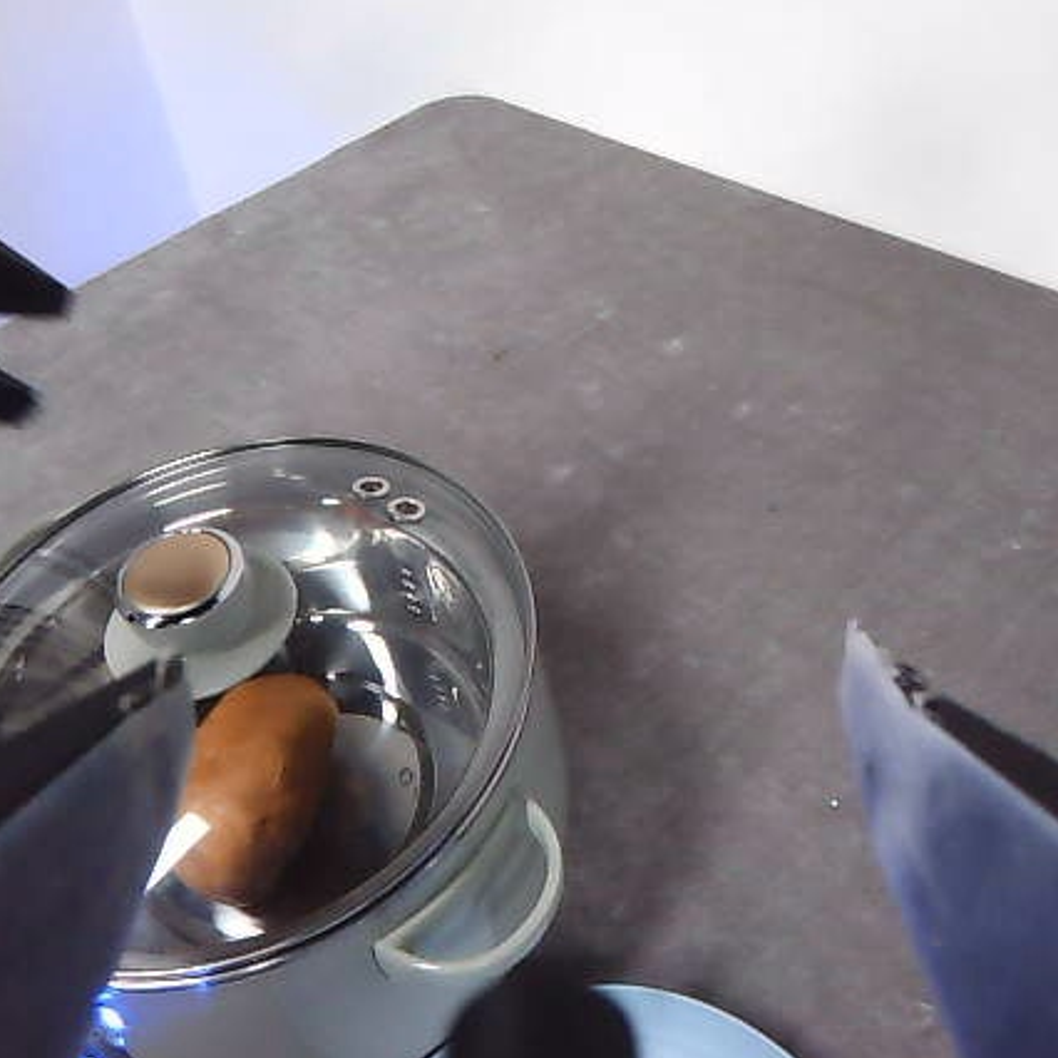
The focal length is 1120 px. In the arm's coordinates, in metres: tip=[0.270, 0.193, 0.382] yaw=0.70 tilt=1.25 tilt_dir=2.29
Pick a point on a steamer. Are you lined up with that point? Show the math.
Steamer: pixel (458, 892)
Going straight down, the gripper lands: below the picture
Offset right in the picture ≈ -0.032 m
Offset up in the picture ≈ 0.112 m
Picture right, in the arm's axes = (cos(yaw), sin(yaw)) = (cos(0.70), sin(0.70)) = (0.765, 0.644)
Picture up, in the arm's axes = (-sin(yaw), cos(yaw)) = (-0.644, 0.765)
Move = offset right · picture right + offset up · picture up = -0.032 · (0.765, 0.644) + 0.112 · (-0.644, 0.765) = (-0.097, 0.065) m
New position = tip + move = (0.270, 0.193) + (-0.097, 0.065) = (0.173, 0.258) m
Length of the move = √((-0.097)² + 0.065²) = 0.117 m
Lined up (within 0.02 m)? 0.117 ≥ 0.02, so no
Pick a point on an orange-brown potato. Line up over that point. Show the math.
Orange-brown potato: pixel (262, 776)
Going straight down, the gripper lands: below the picture
Offset right in the picture ≈ -0.112 m
Offset up in the picture ≈ 0.170 m
Picture right, in the arm's axes = (cos(yaw), sin(yaw)) = (cos(0.70), sin(0.70)) = (0.765, 0.644)
Picture up, in the arm's axes = (-sin(yaw), cos(yaw)) = (-0.644, 0.765)
Move = offset right · picture right + offset up · picture up = -0.112 · (0.765, 0.644) + 0.170 · (-0.644, 0.765) = (-0.195, 0.058) m
New position = tip + move = (0.270, 0.193) + (-0.195, 0.058) = (0.075, 0.251) m
Length of the move = √((-0.195)² + 0.058²) = 0.203 m
Already lined up (within 0.02 m)? 0.203 ≥ 0.02, so no
